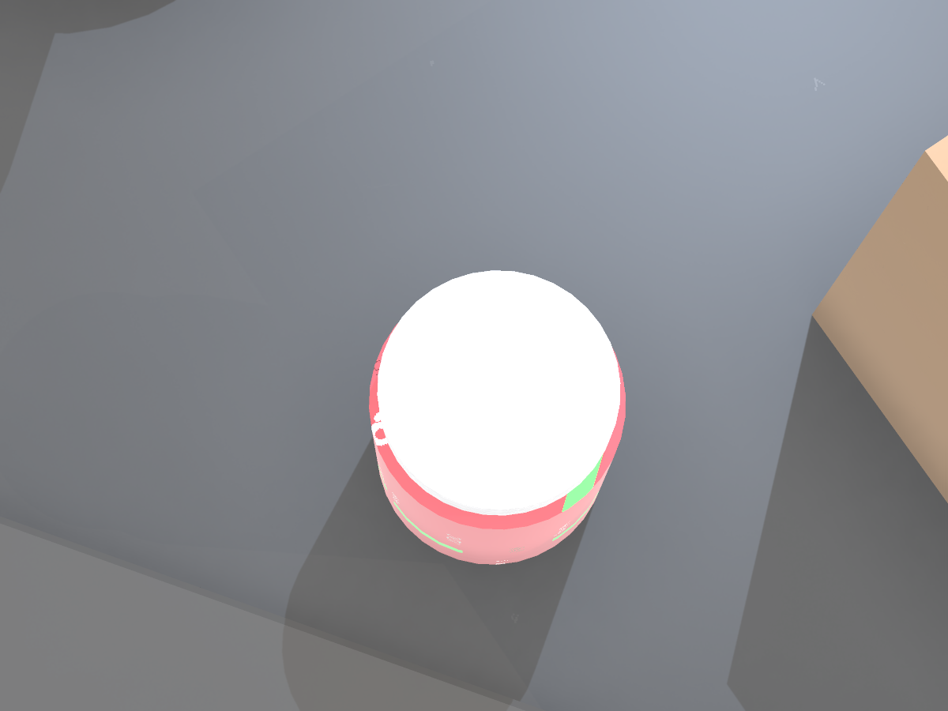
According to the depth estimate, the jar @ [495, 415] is 594 millimetres from the camera.
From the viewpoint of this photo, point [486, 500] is 590 millimetres away.
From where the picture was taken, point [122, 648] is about 673 millimetres away.
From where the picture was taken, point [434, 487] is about 592 millimetres away.
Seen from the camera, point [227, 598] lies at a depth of 678 millimetres.
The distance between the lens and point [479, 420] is 594 millimetres.
